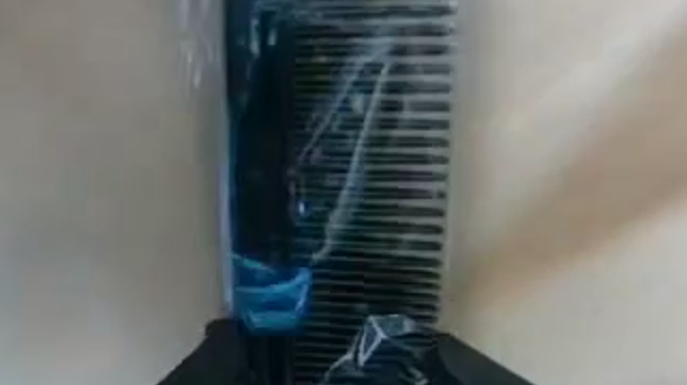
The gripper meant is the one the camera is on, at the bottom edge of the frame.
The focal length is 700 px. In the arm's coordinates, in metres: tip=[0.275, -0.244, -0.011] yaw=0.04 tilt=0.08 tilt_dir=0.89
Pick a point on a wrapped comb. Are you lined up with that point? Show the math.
Wrapped comb: pixel (341, 157)
Where the gripper would land: (329, 368)
Gap right in the image: about 0.000 m
Gap up in the image: about 0.034 m
Image right, in the arm's axes = (cos(yaw), sin(yaw)) = (cos(0.04), sin(0.04)) = (0.999, 0.040)
Image up, in the arm's axes = (-sin(yaw), cos(yaw)) = (-0.040, 0.999)
Move = gap right * image right + gap up * image up = 0.000 * (0.999, 0.040) + 0.034 * (-0.040, 0.999) = (-0.001, 0.034) m
Goal = tip + move = (0.275, -0.244) + (-0.001, 0.034) = (0.274, -0.210) m
Length of the move = sqrt((-0.001)^2 + 0.034^2) = 0.034 m
Lined up (within 0.02 m)? 0.034 >= 0.02, so no
